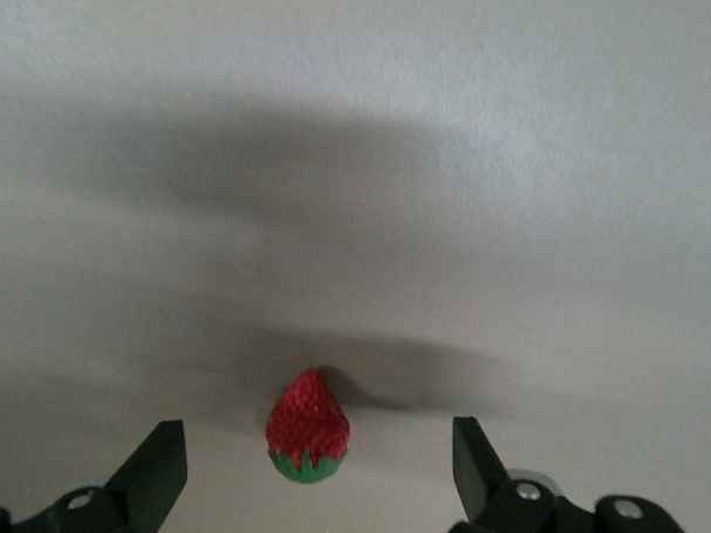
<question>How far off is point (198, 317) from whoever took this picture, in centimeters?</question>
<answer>Approximately 17.6 centimeters.</answer>
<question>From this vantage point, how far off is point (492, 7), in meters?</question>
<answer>Approximately 0.145 meters.</answer>
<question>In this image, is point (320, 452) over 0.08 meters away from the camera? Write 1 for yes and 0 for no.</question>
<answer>1</answer>
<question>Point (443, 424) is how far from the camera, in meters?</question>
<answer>Approximately 0.186 meters.</answer>
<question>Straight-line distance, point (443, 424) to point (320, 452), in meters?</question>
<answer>Approximately 0.055 meters.</answer>
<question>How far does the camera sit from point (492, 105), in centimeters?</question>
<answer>Approximately 15.3 centimeters.</answer>
